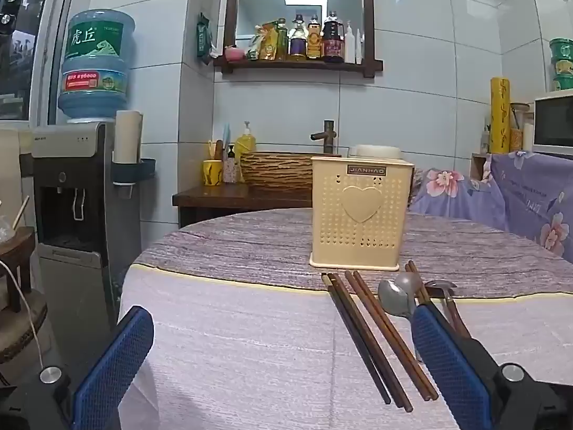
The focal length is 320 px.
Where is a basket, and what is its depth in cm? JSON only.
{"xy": [358, 195], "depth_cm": 42.6}
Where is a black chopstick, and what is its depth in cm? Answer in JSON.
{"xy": [335, 294], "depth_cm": 36.1}
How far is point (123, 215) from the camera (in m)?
1.023
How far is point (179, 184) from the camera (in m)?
1.142
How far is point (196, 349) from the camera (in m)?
0.255
